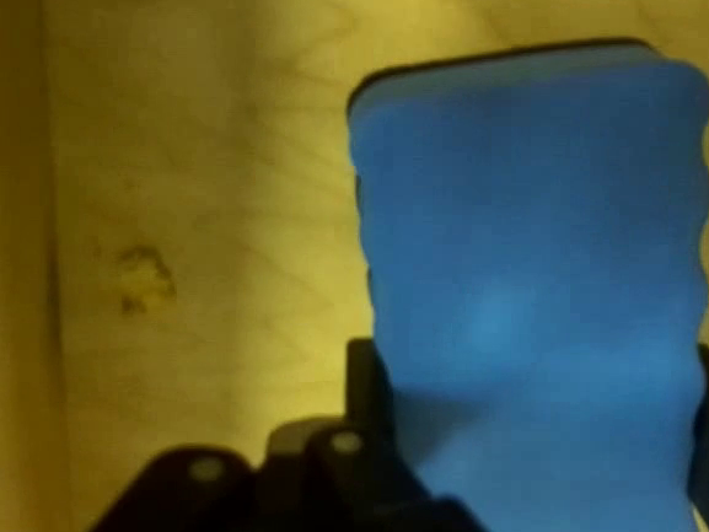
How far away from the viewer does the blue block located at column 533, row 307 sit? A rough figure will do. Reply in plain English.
146 millimeters.
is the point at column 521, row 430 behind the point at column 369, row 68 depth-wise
No
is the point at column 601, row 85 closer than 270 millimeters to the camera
Yes
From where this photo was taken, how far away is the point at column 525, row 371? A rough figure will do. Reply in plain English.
It's about 148 millimeters away.
